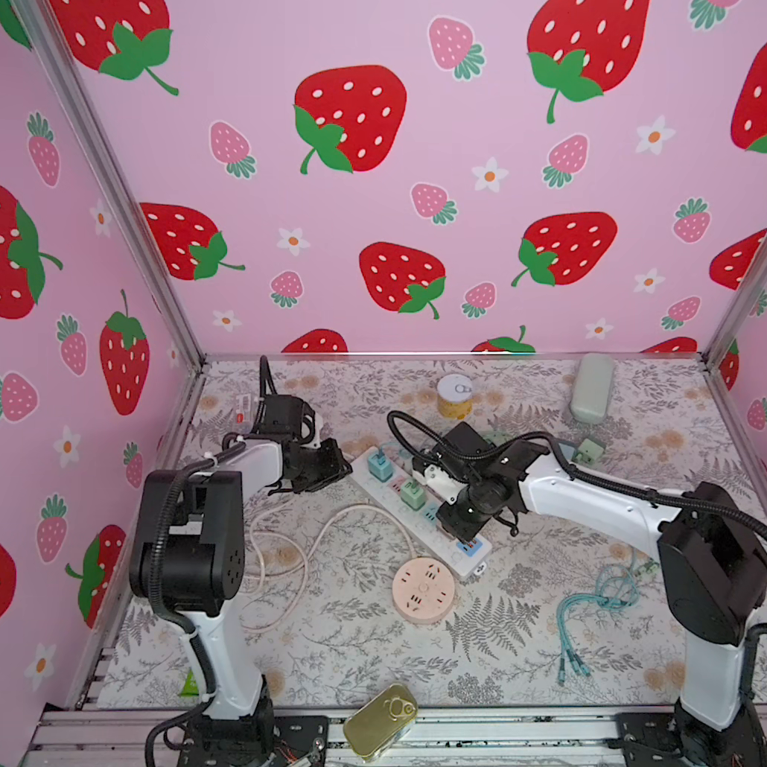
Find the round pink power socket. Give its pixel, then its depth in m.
(424, 589), 0.873 m
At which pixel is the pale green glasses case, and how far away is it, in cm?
(593, 381), 116.2 cm
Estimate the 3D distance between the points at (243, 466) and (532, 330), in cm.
79.2
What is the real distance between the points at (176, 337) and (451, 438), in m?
0.772
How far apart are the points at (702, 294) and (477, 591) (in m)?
0.786
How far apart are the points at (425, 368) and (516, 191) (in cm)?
42.4
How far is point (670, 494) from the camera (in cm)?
53.4
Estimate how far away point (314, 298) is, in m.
1.166
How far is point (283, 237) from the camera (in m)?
1.051
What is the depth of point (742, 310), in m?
1.156
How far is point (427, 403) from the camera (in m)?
1.160
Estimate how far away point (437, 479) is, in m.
0.838
